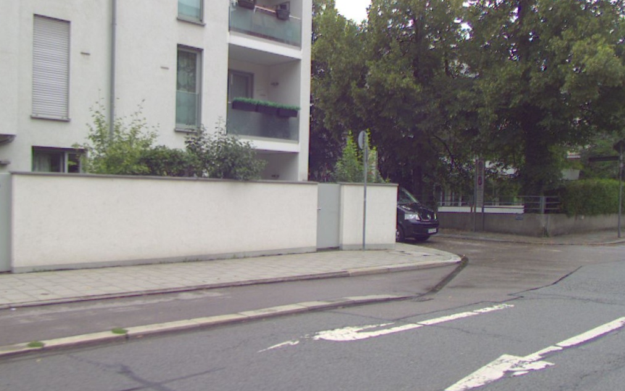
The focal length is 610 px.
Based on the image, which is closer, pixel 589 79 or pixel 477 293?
pixel 477 293

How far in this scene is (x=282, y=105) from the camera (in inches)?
745

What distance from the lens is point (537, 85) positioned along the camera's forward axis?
76.0 feet

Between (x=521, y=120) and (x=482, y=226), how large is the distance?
4.64 metres

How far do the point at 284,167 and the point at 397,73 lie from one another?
7.40 metres

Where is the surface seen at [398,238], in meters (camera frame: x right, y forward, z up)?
(2.82, 21.20, -1.40)

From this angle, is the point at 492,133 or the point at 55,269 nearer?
the point at 55,269

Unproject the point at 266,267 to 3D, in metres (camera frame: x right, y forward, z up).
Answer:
(-0.92, 11.82, -1.33)

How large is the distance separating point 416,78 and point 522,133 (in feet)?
15.8

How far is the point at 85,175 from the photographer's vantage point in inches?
410

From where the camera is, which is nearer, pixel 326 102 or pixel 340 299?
pixel 340 299

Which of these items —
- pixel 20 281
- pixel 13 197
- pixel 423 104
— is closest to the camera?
pixel 20 281

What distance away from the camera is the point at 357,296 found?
32.3 ft

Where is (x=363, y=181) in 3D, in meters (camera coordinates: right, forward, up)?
(1.30, 16.52, 0.36)

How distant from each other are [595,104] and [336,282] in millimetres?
18148

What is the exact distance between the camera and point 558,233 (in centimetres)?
2573

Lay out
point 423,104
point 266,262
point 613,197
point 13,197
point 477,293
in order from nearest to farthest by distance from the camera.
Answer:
point 13,197 → point 477,293 → point 266,262 → point 423,104 → point 613,197

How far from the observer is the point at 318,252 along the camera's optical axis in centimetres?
1465

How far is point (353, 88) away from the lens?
91.3 ft

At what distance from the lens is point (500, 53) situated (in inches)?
992

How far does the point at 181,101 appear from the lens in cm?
1645

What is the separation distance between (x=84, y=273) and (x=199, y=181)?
3336 mm

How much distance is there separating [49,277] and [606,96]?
838 inches
